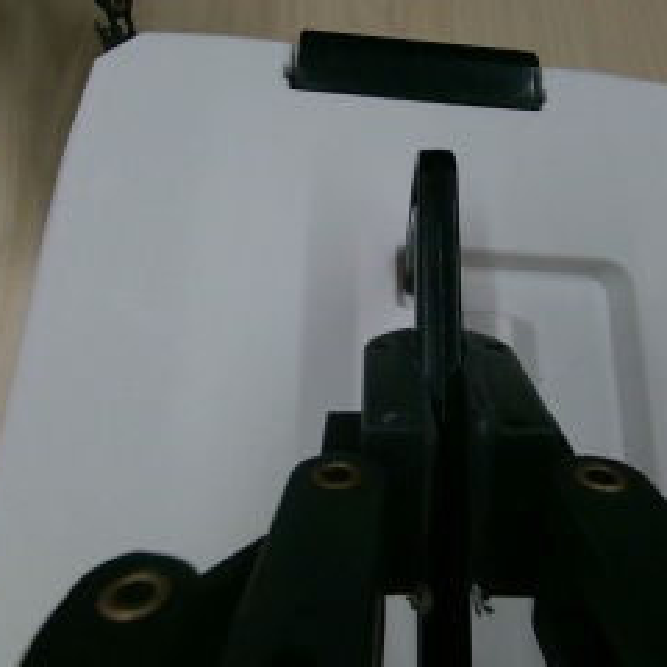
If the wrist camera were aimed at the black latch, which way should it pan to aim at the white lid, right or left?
Left.

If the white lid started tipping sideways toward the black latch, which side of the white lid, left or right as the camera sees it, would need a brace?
Right.

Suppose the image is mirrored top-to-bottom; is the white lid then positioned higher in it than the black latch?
Yes.

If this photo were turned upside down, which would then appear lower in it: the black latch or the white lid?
The black latch.

